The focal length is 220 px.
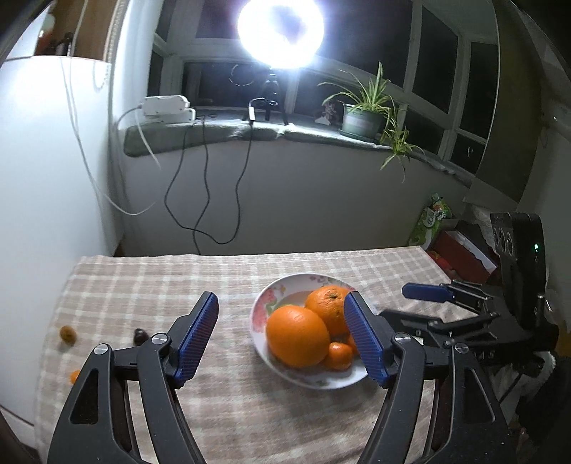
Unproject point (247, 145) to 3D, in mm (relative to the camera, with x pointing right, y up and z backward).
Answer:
(-88, 237, -529)

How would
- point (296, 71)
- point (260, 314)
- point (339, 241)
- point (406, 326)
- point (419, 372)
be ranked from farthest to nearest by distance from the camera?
point (296, 71) > point (339, 241) > point (260, 314) > point (406, 326) > point (419, 372)

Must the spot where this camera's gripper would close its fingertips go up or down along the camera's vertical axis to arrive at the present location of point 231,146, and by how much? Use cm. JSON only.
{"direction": "up", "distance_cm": 26.8}

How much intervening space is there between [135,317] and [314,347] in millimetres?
243

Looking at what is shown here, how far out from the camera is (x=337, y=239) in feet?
2.68

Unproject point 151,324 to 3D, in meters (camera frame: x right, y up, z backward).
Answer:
(-0.177, -0.118, -0.244)

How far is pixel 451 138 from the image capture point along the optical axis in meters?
1.49

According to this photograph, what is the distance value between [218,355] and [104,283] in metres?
0.23

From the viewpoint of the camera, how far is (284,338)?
0.20m

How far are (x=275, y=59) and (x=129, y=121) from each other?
1.503 ft

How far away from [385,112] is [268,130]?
1.349 ft

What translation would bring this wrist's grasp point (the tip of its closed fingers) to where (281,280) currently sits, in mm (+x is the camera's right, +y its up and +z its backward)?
(0, -28, -182)

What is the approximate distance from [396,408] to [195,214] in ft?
2.06

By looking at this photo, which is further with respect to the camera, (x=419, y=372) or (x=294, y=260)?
(x=294, y=260)

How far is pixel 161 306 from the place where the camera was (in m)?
0.27

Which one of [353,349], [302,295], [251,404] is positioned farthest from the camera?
[302,295]

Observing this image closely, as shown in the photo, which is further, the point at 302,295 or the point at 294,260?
the point at 294,260

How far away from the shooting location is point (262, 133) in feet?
1.72

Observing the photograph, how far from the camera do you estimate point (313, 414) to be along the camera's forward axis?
0.18 meters

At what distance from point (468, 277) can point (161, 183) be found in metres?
1.17

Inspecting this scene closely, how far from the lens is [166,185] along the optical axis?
0.52 metres

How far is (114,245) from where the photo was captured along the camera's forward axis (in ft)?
1.64

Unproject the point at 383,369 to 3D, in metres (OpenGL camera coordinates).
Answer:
(0.036, -0.046, -0.061)

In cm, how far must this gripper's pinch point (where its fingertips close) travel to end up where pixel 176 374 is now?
8.1

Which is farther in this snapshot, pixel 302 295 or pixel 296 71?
pixel 296 71

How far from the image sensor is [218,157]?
522 mm

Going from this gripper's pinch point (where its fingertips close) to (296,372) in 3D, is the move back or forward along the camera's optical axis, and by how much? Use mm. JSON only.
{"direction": "forward", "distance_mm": 76}
